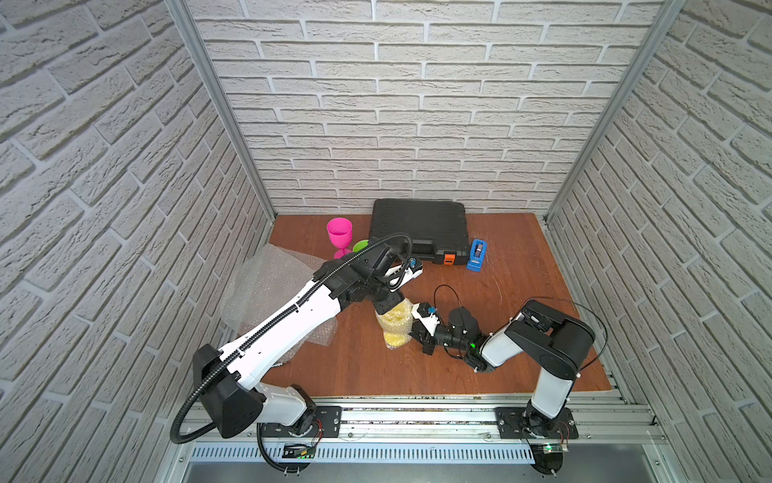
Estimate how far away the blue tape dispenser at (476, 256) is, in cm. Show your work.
Real size: about 12.4 cm
Endpoints: (473, 272), (480, 239)
Size in the image = sqrt((480 - 473)^2 + (272 - 239)^2) = 34 px
Focal length: about 290 px
Distance from the camera = focal length * real size / size in the image = 290 * 12.4 / 34 = 105.8 cm
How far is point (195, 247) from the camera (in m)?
0.791
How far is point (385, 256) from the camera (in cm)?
56.9
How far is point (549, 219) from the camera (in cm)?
124.9
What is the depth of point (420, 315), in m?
0.772
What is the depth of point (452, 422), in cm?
77.1
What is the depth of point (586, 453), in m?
0.722
